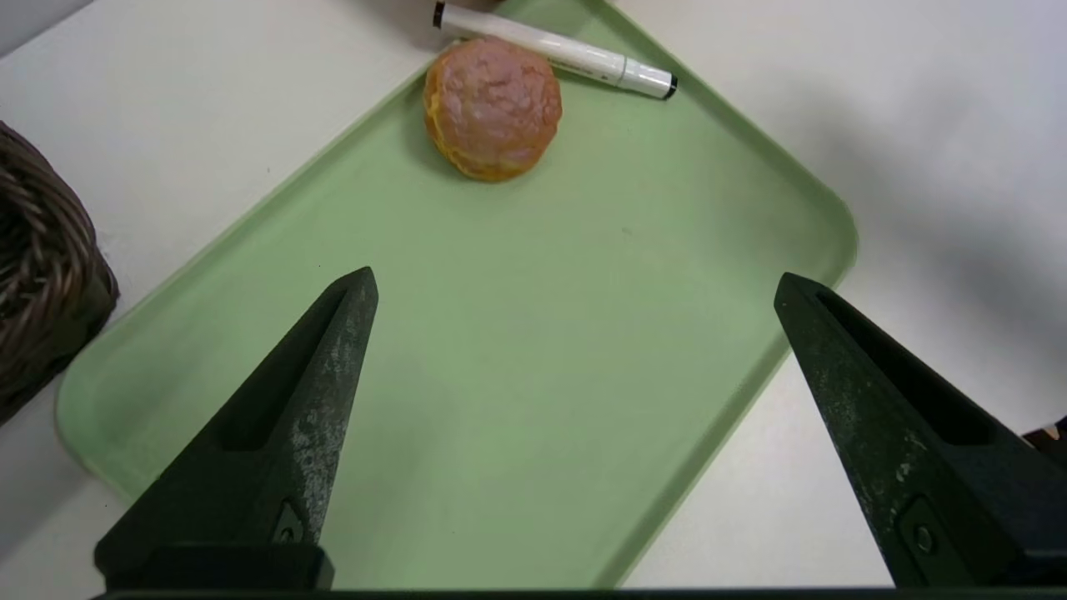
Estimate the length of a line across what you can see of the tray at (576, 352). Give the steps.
Real span ≈ 27.0 cm
Edges: (286, 182), (672, 509)
Span in pixels = √((672 - 286)² + (509 - 182)²) = 506 px
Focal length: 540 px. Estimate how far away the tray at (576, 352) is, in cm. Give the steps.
Depth = focal length · real span / span in pixels = 540 · 27.0 / 506 = 28.8 cm
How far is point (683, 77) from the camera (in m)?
0.344
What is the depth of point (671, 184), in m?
0.329
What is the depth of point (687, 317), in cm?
30.9
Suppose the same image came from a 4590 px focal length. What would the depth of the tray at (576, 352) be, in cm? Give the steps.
Depth = focal length · real span / span in pixels = 4590 · 27.0 / 506 = 244.9 cm
